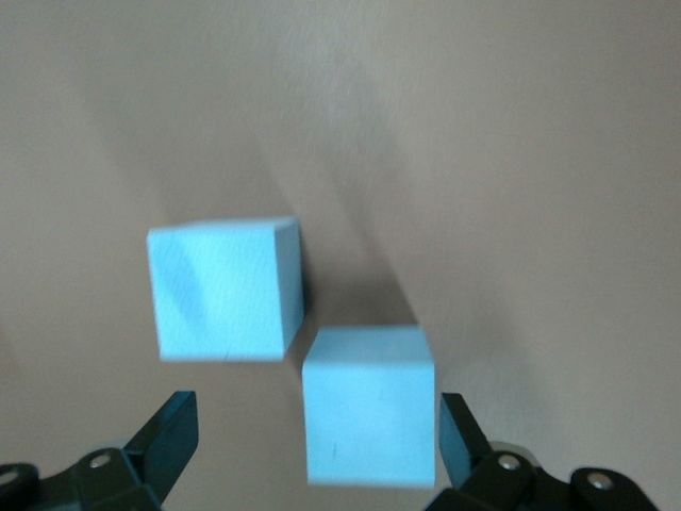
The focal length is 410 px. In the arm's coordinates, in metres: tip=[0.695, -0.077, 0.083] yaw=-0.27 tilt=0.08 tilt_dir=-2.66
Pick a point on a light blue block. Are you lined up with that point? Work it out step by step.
Light blue block: pixel (367, 375)
Going straight down, the gripper lands at: (325, 384)
Error right in the picture ≈ 0.019 m
Error up in the picture ≈ 0.005 m
Picture right, in the arm's axes = (cos(yaw), sin(yaw)) = (cos(-0.27), sin(-0.27)) = (0.964, -0.267)
Picture up, in the arm's axes = (-sin(yaw), cos(yaw)) = (0.267, 0.964)
Move = error right × picture right + error up × picture up = 0.019 × (0.964, -0.267) + 0.005 × (0.267, 0.964) = (0.020, 0.000) m
New position = tip + move = (0.695, -0.077) + (0.020, 0.000) = (0.715, -0.077) m
Distance to move = √(0.020² + 0.000²) = 0.02000 m
Lined up (within 0.02 m)? 0.02000 ≥ 0.02, so no
